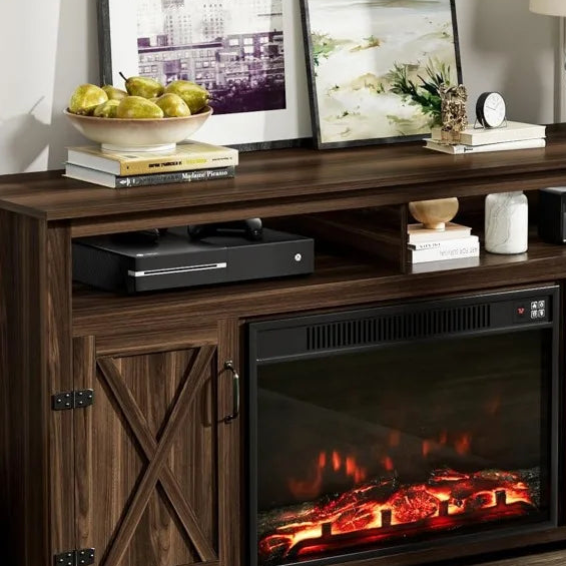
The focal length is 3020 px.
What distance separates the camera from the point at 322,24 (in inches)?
275

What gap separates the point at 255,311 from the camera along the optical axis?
20.5ft

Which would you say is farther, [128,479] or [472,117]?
[472,117]

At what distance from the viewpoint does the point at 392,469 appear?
21.8ft

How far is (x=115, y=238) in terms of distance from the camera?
6344mm

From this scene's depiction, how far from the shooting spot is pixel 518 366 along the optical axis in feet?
22.4

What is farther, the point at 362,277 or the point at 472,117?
the point at 472,117

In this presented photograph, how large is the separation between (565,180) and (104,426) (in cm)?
134

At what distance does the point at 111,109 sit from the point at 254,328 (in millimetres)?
552

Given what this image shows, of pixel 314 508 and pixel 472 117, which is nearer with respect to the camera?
pixel 314 508

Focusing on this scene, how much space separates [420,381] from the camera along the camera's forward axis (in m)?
6.64

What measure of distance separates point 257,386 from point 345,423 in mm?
287

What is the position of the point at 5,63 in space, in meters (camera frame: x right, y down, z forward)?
(-0.60, -0.47, 6.52)

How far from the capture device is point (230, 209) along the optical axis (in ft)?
20.1

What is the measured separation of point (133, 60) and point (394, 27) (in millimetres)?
784

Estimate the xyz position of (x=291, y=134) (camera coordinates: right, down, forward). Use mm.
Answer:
(19, -346, 7044)

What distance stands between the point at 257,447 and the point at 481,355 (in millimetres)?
663

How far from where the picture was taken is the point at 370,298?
21.2ft

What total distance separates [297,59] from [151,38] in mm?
468

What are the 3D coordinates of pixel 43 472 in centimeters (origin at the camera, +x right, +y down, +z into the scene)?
(-48, 38, 601)

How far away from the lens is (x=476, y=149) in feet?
22.6
